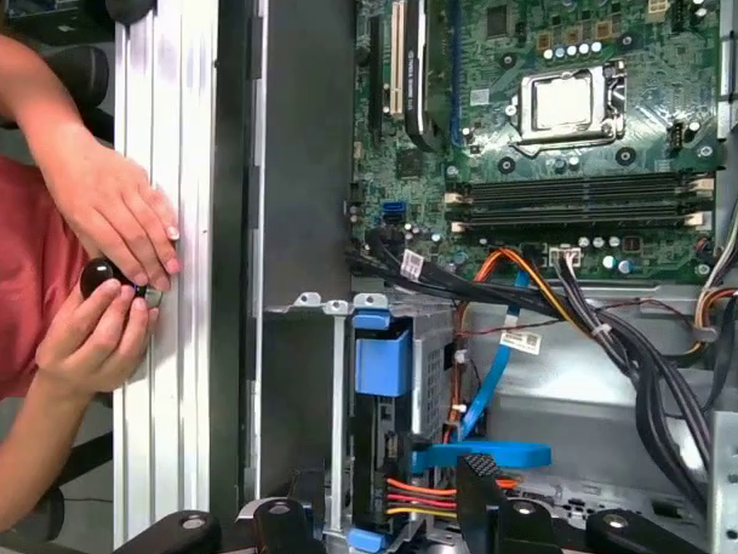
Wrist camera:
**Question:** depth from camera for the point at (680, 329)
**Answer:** I'd say 0.306 meters.

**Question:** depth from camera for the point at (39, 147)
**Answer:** I'd say 0.483 meters.

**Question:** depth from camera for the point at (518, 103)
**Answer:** I'd say 0.338 meters.

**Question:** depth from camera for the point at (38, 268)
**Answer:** I'd say 0.642 meters.

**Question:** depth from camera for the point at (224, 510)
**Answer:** I'd say 0.238 meters.

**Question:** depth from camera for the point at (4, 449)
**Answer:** I'd say 0.530 meters.

